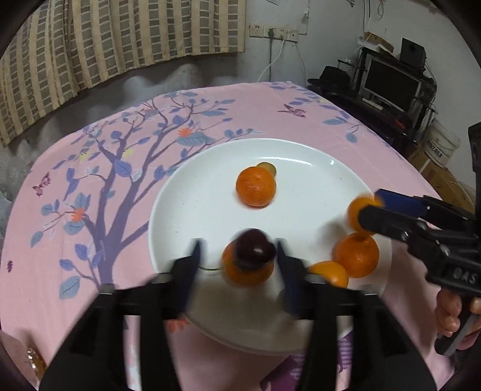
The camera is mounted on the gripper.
Input: If you stretched a string from the white plate at column 197, row 204 straight to the tangerine at column 358, row 251, how long would it be? In mm, please.
Output: 174 millimetres
Input: Camera-to-tangerine at column 358, row 251 range? In mm, please.
Output: 134 millimetres
Input: What width must the gripper clear to close on the dark cherry at column 254, row 250? In mm, please.
Output: 26 millimetres
Input: Depth reading at the white plate at column 197, row 204? In mm, please.
Output: 208 millimetres
